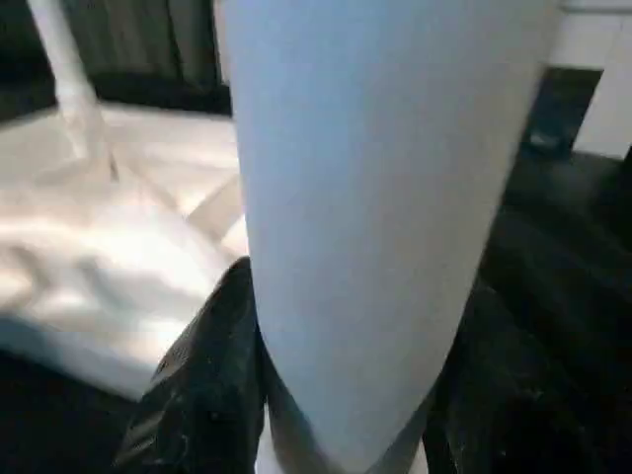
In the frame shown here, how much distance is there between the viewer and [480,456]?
0.215 feet

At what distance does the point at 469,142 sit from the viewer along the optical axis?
50mm

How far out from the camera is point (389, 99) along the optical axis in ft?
0.151

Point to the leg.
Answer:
(364, 198)

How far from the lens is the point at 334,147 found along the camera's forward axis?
0.050 m

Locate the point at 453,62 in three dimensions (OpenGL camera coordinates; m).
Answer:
(0.016, 0.020, -0.044)

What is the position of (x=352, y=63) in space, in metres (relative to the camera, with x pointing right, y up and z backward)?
(0.004, 0.020, -0.044)

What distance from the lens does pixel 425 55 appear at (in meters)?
0.043

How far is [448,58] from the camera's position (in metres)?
0.044

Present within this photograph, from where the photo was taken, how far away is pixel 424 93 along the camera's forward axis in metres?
0.046

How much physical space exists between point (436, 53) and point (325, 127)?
1.5 centimetres

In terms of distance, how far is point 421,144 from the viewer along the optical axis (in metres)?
0.049
